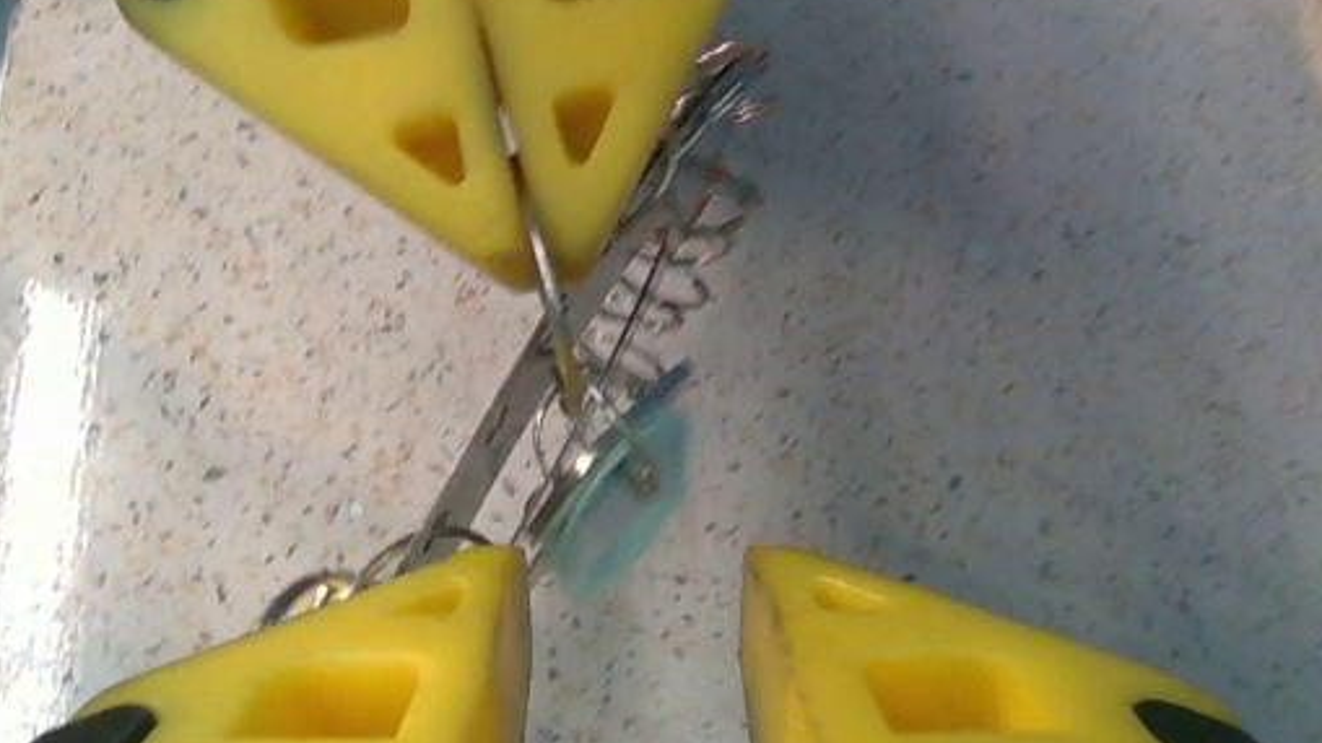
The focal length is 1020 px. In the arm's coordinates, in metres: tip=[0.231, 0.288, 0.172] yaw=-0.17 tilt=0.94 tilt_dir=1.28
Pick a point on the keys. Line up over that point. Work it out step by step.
Keys: at (624, 502)
Where the gripper would land: (530, 683)
Gap right in the image ≈ 0.023 m
Gap up in the image ≈ 0.043 m
Image right, in the arm's axes = (cos(yaw), sin(yaw)) = (cos(-0.17), sin(-0.17)) = (0.986, -0.169)
Image up, in the arm's axes = (-sin(yaw), cos(yaw)) = (0.169, 0.986)
Move = gap right · image right + gap up · image up = 0.023 · (0.986, -0.169) + 0.043 · (0.169, 0.986) = (0.030, 0.039) m
New position = tip + move = (0.231, 0.288) + (0.030, 0.039) = (0.261, 0.327) m
Distance to move = √(0.030² + 0.039²) = 0.049 m
Lined up before the move (within 0.02 m)? 0.049 ≥ 0.02, so no
